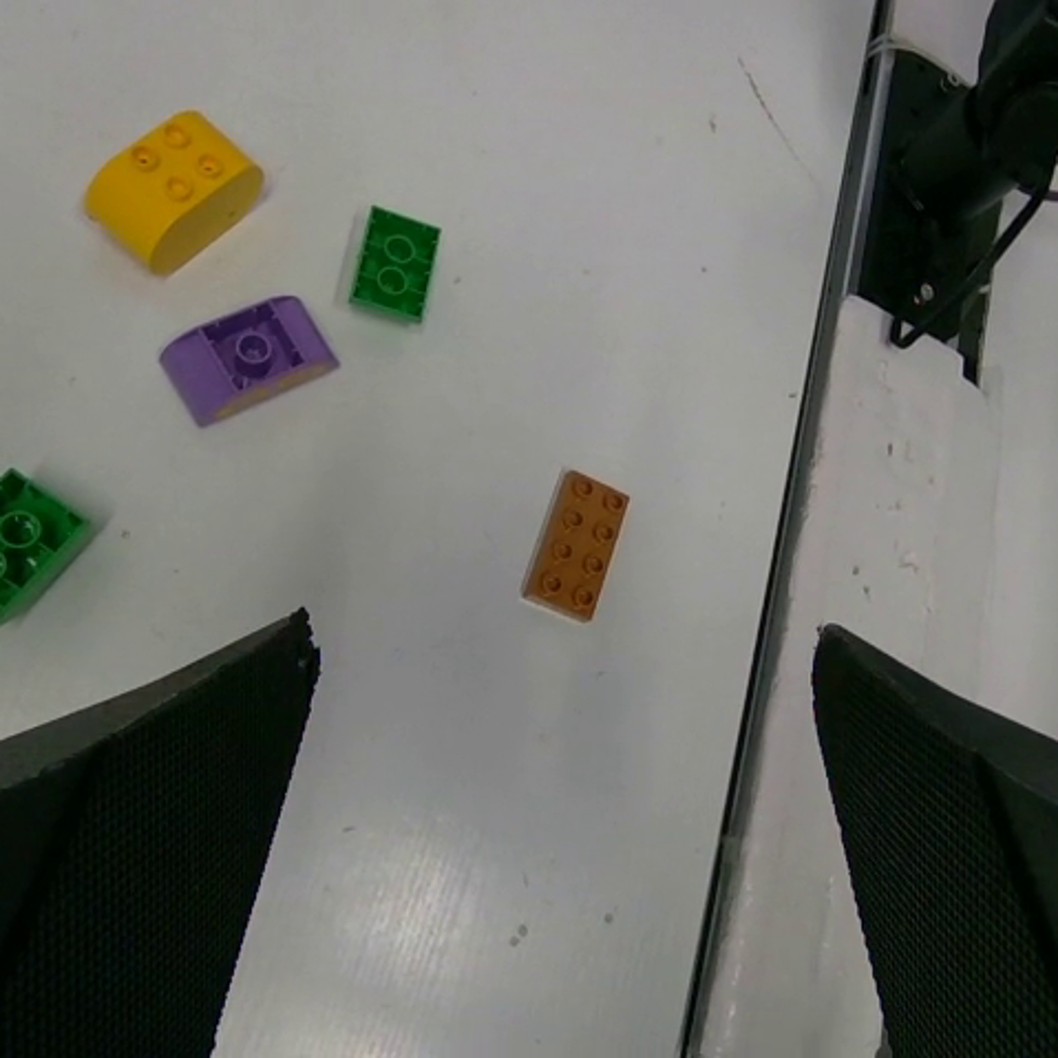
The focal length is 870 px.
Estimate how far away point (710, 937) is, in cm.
39.0
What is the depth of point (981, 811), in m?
0.08
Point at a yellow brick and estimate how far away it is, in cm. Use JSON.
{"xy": [182, 186], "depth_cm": 32.7}
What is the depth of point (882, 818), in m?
0.11
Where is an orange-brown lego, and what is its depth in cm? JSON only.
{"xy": [575, 553], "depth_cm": 39.3}
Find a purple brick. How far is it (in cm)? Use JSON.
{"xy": [266, 347], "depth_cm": 34.7}
